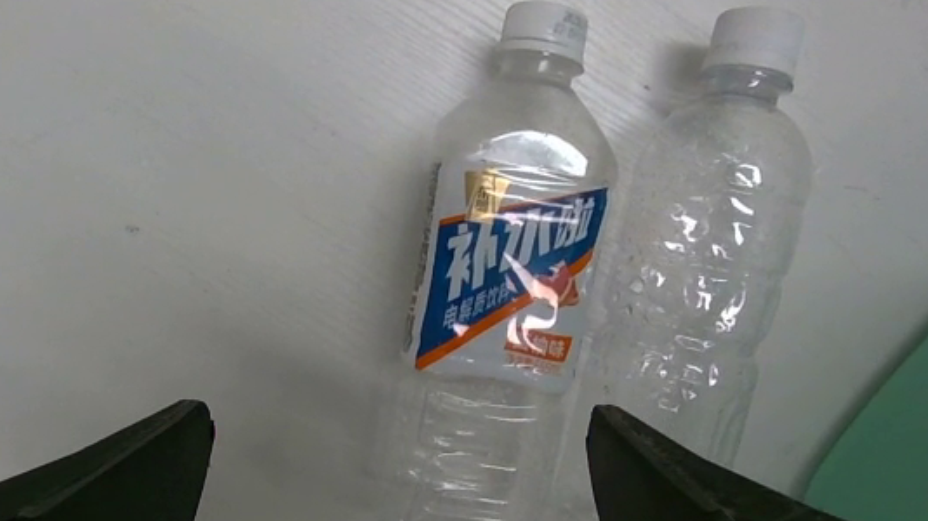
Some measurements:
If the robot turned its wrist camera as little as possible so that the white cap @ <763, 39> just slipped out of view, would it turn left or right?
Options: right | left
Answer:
left
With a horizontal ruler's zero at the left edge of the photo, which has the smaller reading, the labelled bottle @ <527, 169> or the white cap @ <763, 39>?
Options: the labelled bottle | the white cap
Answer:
the labelled bottle
